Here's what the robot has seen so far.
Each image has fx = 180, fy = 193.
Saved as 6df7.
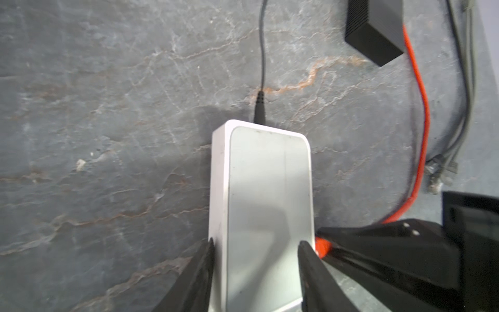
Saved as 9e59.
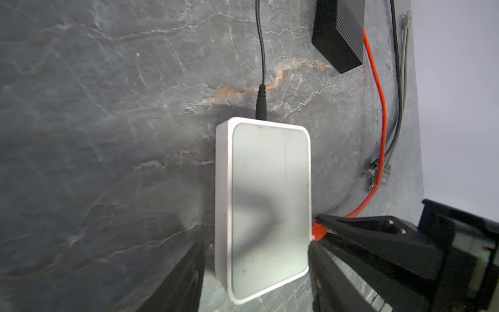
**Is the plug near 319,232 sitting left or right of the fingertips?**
right

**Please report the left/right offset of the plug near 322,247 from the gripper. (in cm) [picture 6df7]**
5.6 cm right

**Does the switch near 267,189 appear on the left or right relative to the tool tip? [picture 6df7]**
right

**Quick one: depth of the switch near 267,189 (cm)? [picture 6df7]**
10.8 cm

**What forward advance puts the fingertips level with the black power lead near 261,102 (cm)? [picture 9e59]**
7.6 cm

